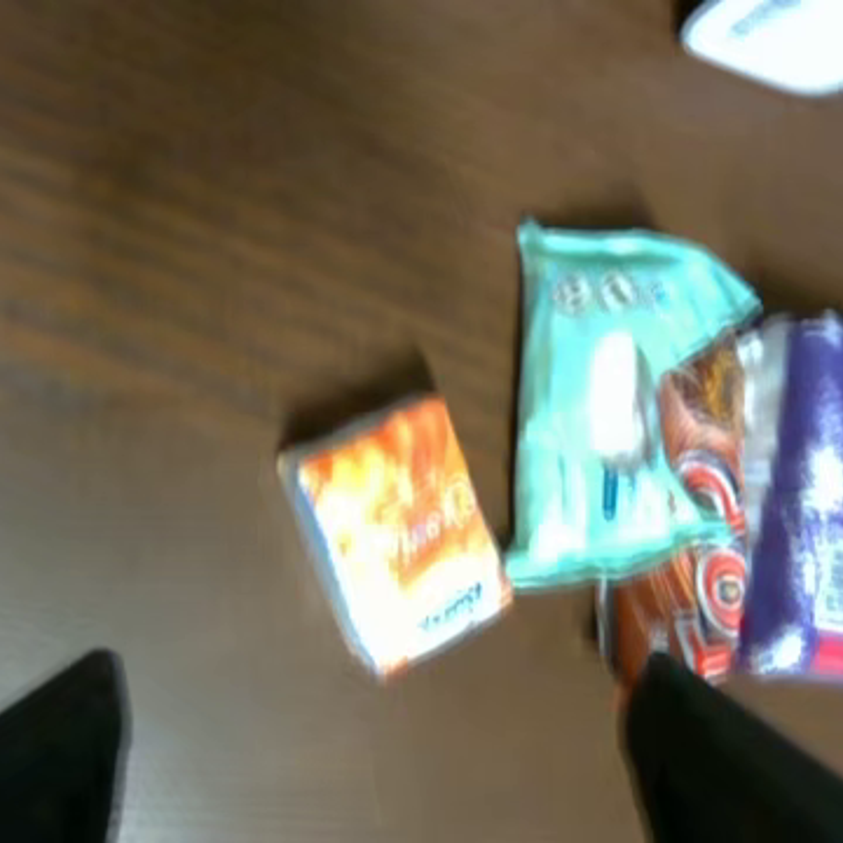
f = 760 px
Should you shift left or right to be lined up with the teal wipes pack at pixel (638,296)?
right
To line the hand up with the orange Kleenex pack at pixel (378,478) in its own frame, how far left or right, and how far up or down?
0.1 centimeters to the right, 4.2 centimeters down
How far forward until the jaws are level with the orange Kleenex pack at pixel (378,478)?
approximately 12.5 centimeters
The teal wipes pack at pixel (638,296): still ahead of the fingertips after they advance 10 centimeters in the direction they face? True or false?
true
